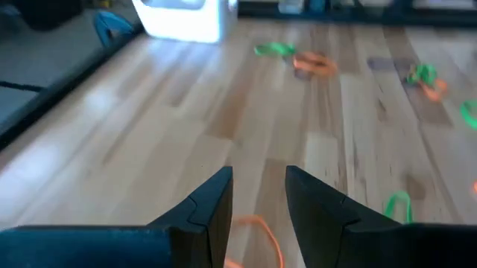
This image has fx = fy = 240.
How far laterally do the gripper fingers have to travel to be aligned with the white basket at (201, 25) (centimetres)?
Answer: left by 8.4 centimeters
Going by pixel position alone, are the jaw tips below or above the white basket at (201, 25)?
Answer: below
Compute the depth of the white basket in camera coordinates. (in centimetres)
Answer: 45.5 centimeters
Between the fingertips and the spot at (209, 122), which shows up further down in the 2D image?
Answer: the fingertips
